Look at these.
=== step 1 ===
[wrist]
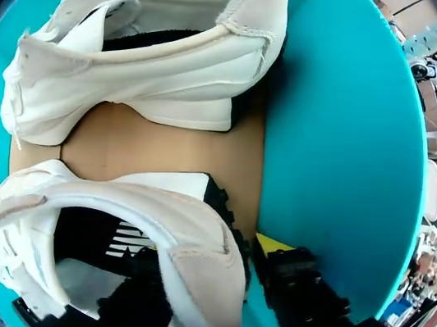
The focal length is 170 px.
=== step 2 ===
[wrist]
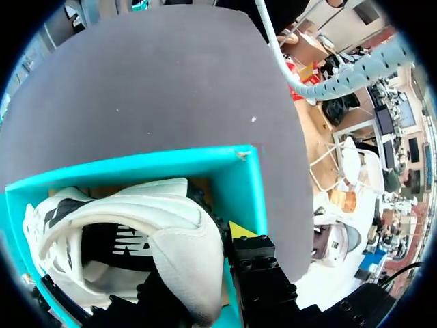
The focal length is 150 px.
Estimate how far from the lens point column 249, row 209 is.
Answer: approx. 0.097 m
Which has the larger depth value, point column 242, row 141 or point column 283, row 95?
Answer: point column 283, row 95
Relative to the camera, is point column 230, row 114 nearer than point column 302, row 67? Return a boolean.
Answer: true
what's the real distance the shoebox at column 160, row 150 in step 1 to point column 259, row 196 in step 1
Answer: approx. 0.099 m
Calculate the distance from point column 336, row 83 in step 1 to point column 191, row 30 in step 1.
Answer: approx. 0.108 m
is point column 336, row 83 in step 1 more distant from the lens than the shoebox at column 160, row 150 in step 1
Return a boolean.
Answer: false
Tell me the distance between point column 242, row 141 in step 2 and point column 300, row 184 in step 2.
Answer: approx. 0.160 m
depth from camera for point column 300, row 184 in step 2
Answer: approx. 0.274 m
